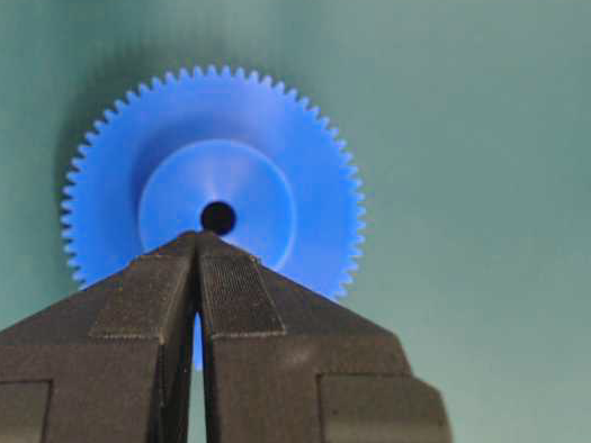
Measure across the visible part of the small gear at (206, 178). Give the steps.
Actual span ≈ 10.0 cm
Endpoints: (69, 172), (359, 185)
Span in the image = √((359 − 69)² + (185 − 172)²) = 290 px
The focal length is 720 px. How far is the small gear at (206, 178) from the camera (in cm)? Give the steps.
Depth = focal length × actual span / span in the image = 720 × 10.0 / 290 = 24.8 cm
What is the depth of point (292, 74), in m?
0.265
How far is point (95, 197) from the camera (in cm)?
24.3
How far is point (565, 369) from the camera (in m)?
0.273
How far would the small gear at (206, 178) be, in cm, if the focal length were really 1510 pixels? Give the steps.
Depth = focal length × actual span / span in the image = 1510 × 10.0 / 290 = 52.1 cm
